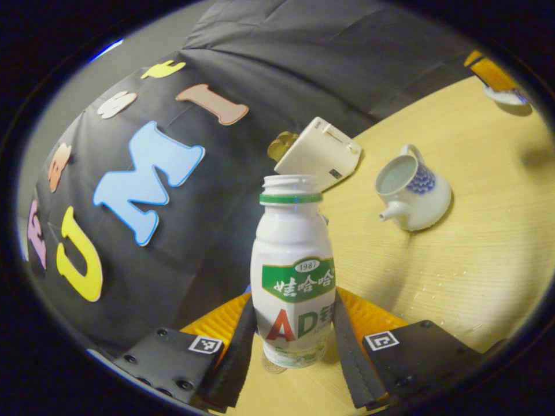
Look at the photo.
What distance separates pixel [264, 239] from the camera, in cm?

9.9 centimetres.

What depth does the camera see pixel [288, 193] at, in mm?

96 millimetres.

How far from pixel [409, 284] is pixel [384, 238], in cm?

9.4 centimetres.

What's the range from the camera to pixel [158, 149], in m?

0.500 metres.

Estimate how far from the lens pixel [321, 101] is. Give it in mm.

668 millimetres.

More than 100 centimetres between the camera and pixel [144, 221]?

No.

